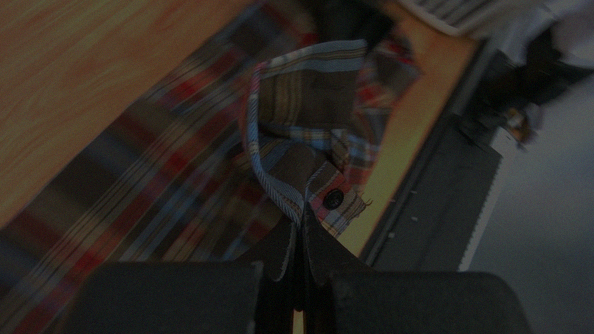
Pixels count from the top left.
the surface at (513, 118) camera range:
509 millimetres
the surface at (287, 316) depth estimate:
53 millimetres
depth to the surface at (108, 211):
289 millimetres
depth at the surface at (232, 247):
316 millimetres
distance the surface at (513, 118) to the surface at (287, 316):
595 millimetres
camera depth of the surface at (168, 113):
321 millimetres
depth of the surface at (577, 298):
488 millimetres
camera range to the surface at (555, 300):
472 millimetres
